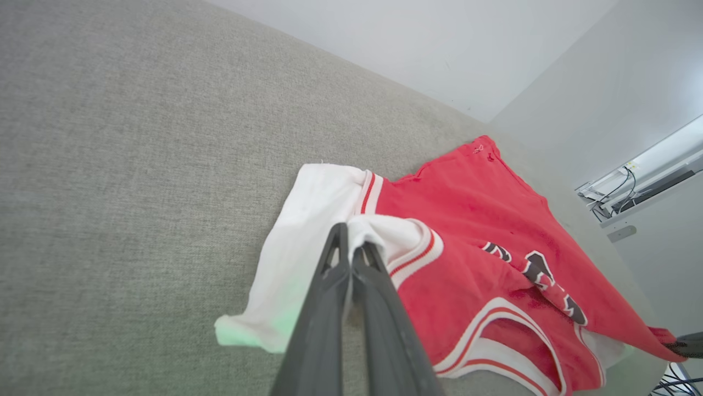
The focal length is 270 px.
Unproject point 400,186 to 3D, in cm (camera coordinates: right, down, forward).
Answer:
(4.3, -0.2, 23.2)

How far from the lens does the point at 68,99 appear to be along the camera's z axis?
0.158m

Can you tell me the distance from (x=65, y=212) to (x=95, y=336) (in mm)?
62

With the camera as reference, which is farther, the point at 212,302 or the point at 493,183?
the point at 493,183

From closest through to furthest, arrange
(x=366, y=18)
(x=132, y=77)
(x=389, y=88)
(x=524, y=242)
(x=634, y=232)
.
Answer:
(x=132, y=77), (x=524, y=242), (x=389, y=88), (x=366, y=18), (x=634, y=232)

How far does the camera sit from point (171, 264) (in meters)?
0.137

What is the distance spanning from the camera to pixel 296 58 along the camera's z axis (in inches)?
11.69

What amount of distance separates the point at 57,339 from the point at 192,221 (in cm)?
7.3

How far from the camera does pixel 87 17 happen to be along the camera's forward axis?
0.660ft

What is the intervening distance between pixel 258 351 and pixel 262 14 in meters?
0.493

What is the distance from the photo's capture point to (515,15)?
0.544 m

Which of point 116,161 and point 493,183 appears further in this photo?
point 493,183

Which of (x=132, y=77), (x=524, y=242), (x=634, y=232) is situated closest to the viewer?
(x=132, y=77)

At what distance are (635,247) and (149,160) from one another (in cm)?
165.1

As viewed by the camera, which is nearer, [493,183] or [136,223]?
[136,223]

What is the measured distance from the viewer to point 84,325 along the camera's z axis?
11.2 cm

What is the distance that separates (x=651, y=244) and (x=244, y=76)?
1.585 metres

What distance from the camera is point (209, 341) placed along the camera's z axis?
0.131 metres

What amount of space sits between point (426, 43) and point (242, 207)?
551 millimetres

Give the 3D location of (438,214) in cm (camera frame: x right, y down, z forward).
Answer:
(7.5, 2.1, 22.9)

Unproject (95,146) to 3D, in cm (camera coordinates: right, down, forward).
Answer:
(-14.4, -2.4, 14.9)

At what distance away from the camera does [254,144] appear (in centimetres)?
20.0

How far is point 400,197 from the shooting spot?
0.218 metres
